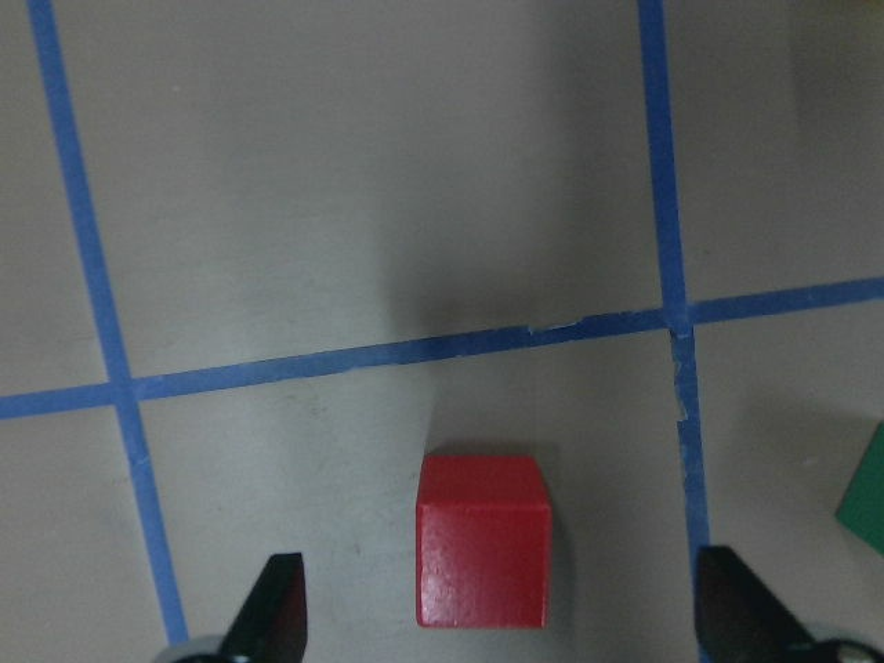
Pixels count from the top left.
Question: gripper aperture needed for the red block at 484,504? Answer in inches.
Answer: 1.9 inches

Question: Estimate how far from the lens the green cube at 861,511 is. Answer in inches.
Answer: 10.6 inches

Question: How far do you reckon the red block at 484,504 is from the green cube at 861,511? Answer in inches.
Answer: 6.5 inches

